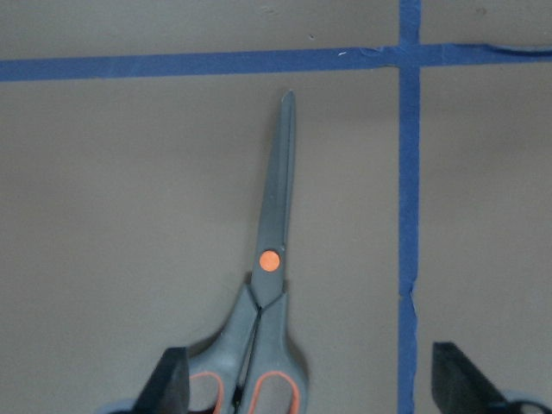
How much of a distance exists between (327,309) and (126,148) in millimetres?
128

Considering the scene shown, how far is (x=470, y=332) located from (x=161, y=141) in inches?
7.22

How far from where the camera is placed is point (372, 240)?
0.656 ft

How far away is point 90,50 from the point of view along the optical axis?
0.620 feet

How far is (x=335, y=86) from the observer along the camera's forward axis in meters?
0.190

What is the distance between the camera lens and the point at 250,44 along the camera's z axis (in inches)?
7.39

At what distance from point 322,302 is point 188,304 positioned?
0.225ft

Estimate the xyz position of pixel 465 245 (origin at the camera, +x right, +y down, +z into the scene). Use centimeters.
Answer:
(9.4, 1.8, 20.0)

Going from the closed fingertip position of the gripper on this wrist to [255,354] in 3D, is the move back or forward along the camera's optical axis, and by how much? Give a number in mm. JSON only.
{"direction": "forward", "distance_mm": 38}

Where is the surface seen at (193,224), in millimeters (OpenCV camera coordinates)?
(-42, 8, 200)

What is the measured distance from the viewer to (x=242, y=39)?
0.187 m

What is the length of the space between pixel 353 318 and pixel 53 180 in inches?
6.52

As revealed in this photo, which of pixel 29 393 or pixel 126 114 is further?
pixel 29 393

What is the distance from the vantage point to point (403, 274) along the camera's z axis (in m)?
0.202

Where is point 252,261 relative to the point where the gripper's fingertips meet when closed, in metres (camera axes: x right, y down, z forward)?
(-0.025, -0.031, 0.042)

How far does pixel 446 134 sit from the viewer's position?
0.630 ft

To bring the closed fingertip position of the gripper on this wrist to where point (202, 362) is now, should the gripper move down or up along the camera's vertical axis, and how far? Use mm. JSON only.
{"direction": "down", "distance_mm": 20}

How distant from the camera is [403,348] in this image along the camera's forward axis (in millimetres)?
207

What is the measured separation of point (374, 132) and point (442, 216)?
0.053 meters

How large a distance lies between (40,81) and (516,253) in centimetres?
24.8

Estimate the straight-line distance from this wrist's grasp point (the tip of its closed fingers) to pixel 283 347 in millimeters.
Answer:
42

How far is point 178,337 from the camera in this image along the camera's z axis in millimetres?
209

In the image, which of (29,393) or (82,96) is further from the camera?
(29,393)

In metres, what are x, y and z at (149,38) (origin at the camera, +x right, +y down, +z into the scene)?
(-0.060, -0.080, 0.188)
